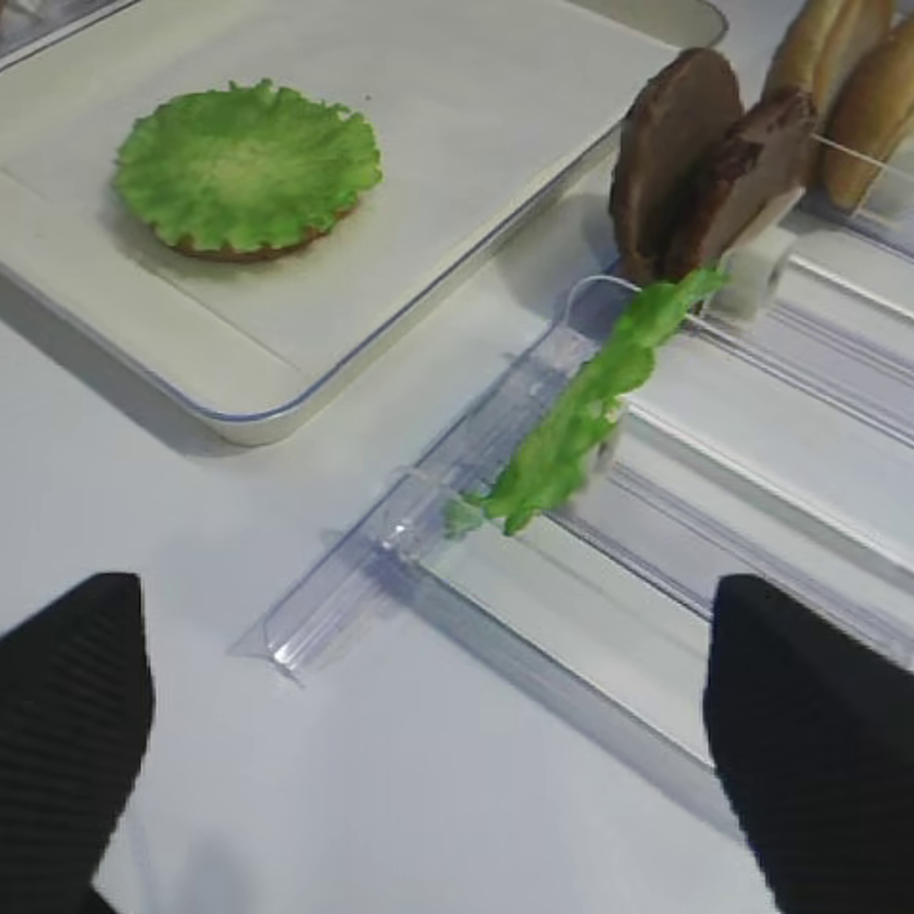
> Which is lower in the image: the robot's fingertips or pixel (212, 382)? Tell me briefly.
The robot's fingertips are lower in the image.
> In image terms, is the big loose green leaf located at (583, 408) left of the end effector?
no
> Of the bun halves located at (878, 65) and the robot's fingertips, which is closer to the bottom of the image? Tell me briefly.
The robot's fingertips are closer to the bottom edge than the bun halves located at (878, 65).
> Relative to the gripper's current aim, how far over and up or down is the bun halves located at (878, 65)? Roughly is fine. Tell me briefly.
You'd go 179 mm right and 65 mm up.
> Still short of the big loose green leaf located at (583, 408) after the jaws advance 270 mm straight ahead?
no
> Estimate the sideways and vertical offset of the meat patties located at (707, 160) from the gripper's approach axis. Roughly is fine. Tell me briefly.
Move the gripper 97 mm right and 35 mm up.
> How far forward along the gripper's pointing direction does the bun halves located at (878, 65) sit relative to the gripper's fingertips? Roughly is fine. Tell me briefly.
Roughly 296 mm.
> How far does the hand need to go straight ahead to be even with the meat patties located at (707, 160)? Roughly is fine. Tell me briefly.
Something like 235 mm.
